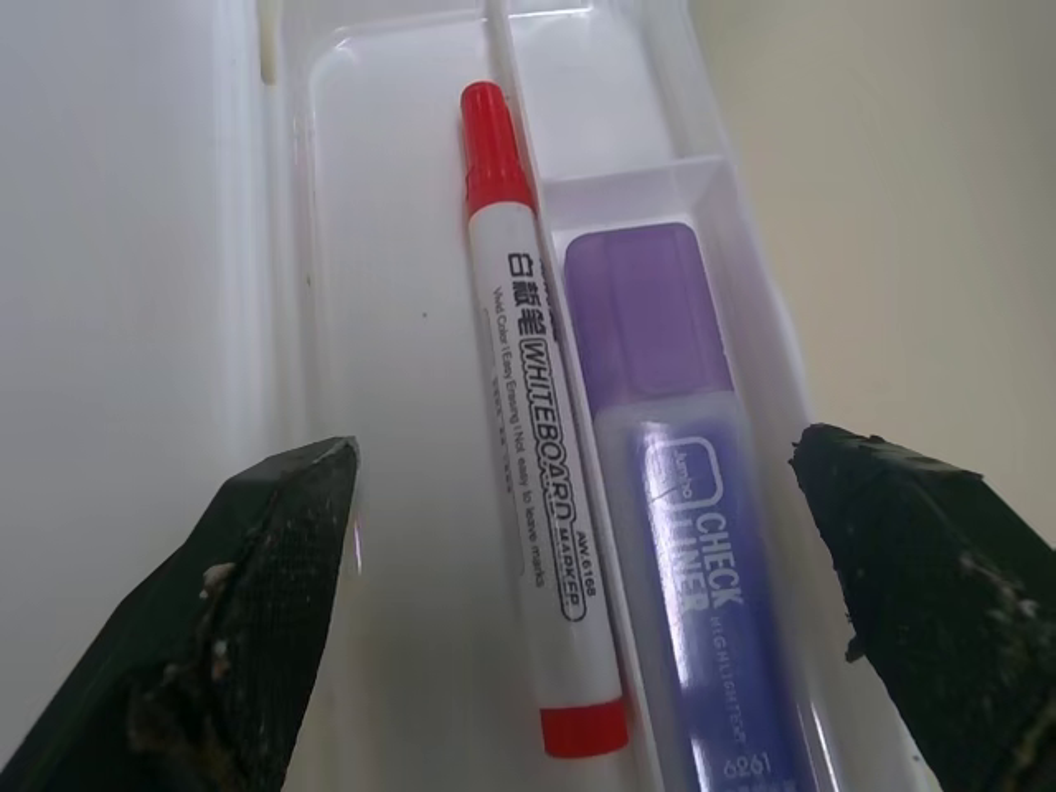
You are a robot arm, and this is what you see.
For a two-finger grasp, how wide is the red marker at (528, 497) (m)? Reply in plain English.
Answer: I'd put it at 0.012m.
Compute the depth of the stubby purple marker at (677, 497) in camera coordinates. In m, please. Reply in plain English.
Answer: Estimated at 0.104m.
What's the physical length of the red marker at (528, 497) (m)? Reply in plain English.
Answer: That's around 0.121m.
How far is the red marker at (528, 497) away from the stubby purple marker at (677, 497) (m)? Reply in plain English.
Answer: Looks like 0.024m.
